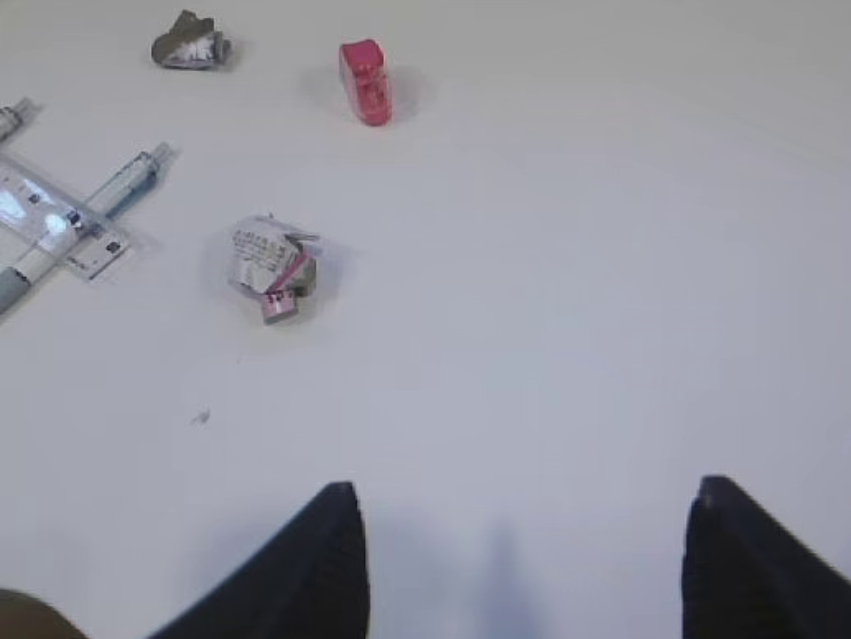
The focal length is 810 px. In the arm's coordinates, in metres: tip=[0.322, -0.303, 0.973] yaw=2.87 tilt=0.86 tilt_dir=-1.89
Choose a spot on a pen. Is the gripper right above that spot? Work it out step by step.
Pen: pixel (137, 175)
Spot straight below the gripper: (482, 626)
Offset right in the image ≈ -0.170 m
Offset up in the image ≈ 0.210 m
Image right, in the arm's axes = (cos(yaw), sin(yaw)) = (cos(2.87), sin(2.87)) = (-0.963, 0.268)
Image up, in the arm's axes = (-sin(yaw), cos(yaw)) = (-0.268, -0.963)
Move = offset right × image right + offset up × image up = -0.170 × (-0.963, 0.268) + 0.210 × (-0.268, -0.963) = (0.107, -0.248) m
Target = tip + move = (0.322, -0.303) + (0.107, -0.248) = (0.429, -0.551) m
Distance to move = √(0.107² + (-0.248)²) = 0.270 m
Lined up (within 0.02 m)? 0.270 ≥ 0.02, so no
